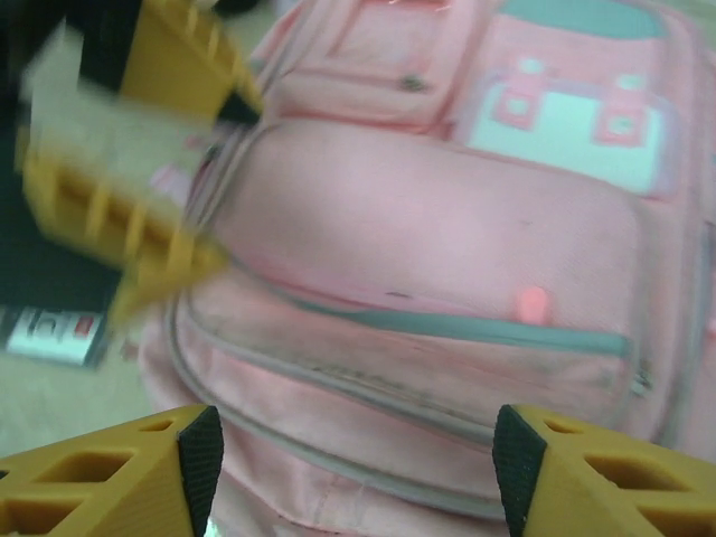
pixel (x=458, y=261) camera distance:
21.8 centimetres
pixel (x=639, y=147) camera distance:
24.6 centimetres
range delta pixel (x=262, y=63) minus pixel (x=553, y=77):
6.0 centimetres
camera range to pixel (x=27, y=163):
10.5 centimetres
